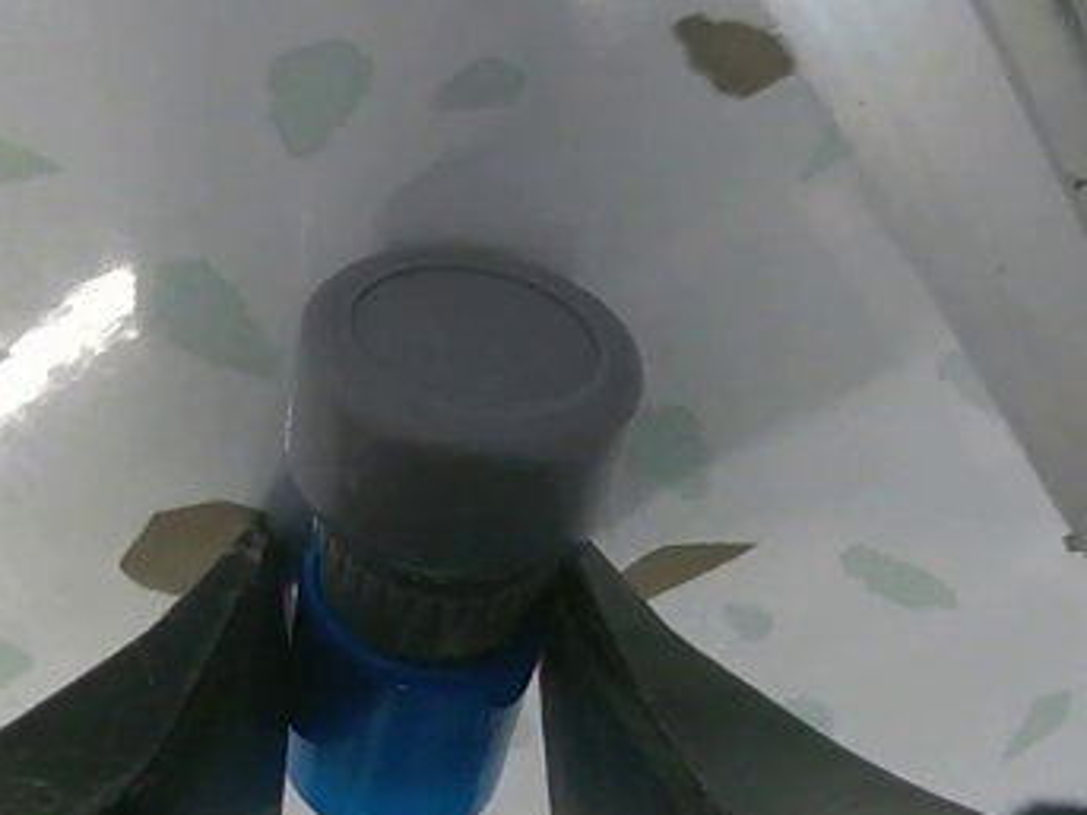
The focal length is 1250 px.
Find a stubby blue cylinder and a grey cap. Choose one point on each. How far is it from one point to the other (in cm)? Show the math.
Stubby blue cylinder: at (397, 743), depth ≈ 13.1 cm
Grey cap: at (470, 388), depth ≈ 11.0 cm
Offset across the image ≈ 3.8 cm
Depth offset = 13.1 − 11.0 = 2.1 cm
Total distance = √(offset across the image² + depth offset²) = √(3.8² + 2.1²) = 4.3 cm
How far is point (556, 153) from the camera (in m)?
0.125
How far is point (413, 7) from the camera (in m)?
0.115
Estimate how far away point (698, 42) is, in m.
0.119
